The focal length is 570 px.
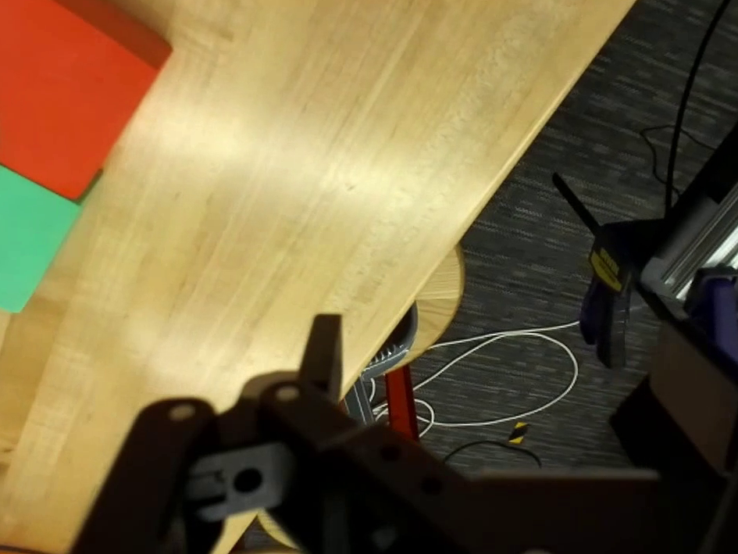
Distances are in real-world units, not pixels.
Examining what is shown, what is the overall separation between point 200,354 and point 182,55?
17.9cm

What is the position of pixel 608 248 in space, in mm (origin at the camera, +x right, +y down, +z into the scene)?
(211, -25, 494)

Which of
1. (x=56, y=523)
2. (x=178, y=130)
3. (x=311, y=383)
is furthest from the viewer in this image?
(x=56, y=523)

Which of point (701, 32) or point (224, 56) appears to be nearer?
point (224, 56)

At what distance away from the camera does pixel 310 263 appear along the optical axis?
33.1 cm

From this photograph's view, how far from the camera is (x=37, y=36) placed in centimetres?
22.0

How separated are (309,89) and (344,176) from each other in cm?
4.8

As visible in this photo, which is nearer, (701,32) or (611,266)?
(611,266)

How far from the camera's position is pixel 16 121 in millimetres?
239

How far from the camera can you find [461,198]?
31.4 cm

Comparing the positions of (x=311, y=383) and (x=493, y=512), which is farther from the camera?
(x=311, y=383)

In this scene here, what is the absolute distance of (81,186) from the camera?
26.1 cm

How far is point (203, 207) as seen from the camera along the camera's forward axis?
1.001ft

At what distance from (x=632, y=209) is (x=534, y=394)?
63.2cm

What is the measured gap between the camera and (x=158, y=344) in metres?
0.355

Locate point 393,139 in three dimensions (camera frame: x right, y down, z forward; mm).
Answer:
(13, -70, 292)

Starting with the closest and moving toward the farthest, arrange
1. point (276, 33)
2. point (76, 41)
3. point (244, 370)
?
point (76, 41) < point (276, 33) < point (244, 370)

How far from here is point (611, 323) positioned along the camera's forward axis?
50.5cm

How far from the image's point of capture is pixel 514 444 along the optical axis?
1832 mm

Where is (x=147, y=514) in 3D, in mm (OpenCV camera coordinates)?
(-31, 34, 83)

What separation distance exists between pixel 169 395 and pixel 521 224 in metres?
1.138

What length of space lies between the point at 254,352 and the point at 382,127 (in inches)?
6.48

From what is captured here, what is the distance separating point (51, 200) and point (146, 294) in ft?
0.271
